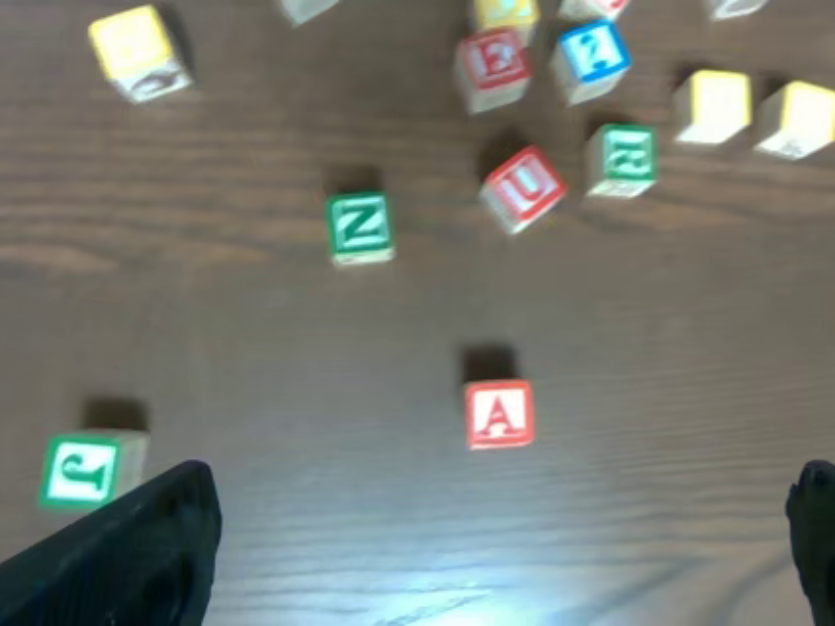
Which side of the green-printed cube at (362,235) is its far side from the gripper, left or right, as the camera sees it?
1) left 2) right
1) left
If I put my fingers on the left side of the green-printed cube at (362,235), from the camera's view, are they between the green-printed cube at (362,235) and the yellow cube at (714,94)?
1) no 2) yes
1) no
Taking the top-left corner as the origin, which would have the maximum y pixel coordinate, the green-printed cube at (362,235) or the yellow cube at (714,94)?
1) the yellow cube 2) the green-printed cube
2) the green-printed cube
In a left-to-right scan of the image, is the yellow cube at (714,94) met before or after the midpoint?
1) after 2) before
1) after
